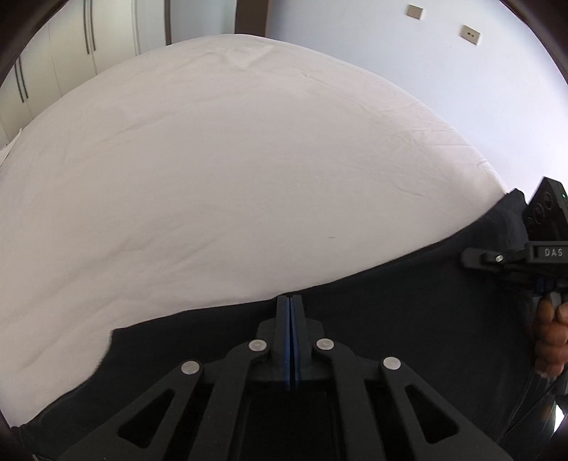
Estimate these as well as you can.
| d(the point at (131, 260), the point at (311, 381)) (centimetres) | 15.9 |
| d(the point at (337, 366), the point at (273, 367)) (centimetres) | 2.2 |
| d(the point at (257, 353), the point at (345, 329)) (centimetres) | 8.0 |
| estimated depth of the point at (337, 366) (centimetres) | 6.4 |
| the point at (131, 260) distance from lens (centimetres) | 14.6 |
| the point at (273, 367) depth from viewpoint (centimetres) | 6.9 |
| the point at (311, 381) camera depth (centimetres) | 6.2 |
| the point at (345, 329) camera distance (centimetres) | 13.3 |
